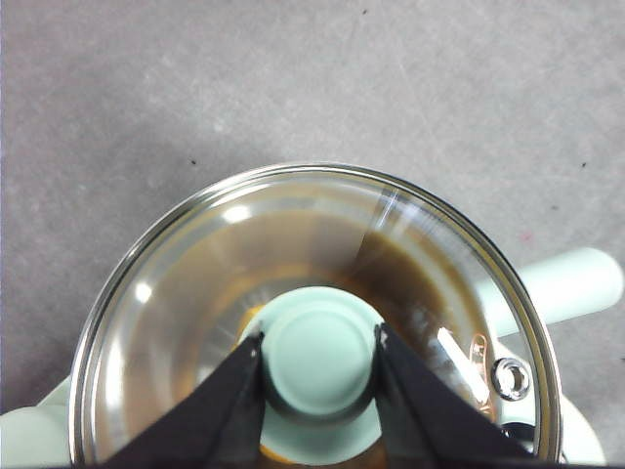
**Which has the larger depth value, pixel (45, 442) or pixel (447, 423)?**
Pixel (45, 442)

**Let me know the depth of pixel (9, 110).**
Approx. 0.375 m

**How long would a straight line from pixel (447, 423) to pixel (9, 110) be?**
Approx. 0.434 m

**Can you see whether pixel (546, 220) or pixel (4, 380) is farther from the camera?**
Pixel (546, 220)

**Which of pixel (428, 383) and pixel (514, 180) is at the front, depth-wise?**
Pixel (428, 383)

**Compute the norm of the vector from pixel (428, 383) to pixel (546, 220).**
Approx. 0.312 m

